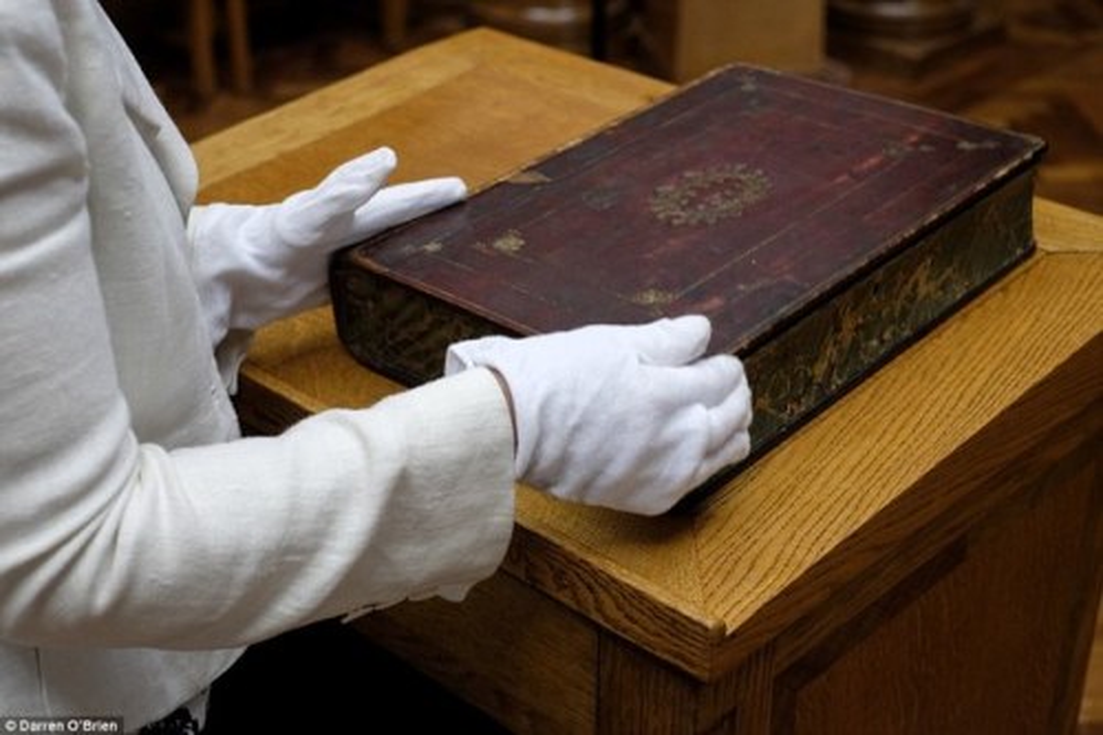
far object the white glove at pixel [618, 409] vs the large old book at pixel [715, 239]:
The large old book
far object the surface at [623, 338] vs the surface at [1004, 316]:
The surface at [1004, 316]
camera-to-surface at [479, 270] distance:
158 centimetres
measured depth of the surface at [265, 400]:
164 centimetres
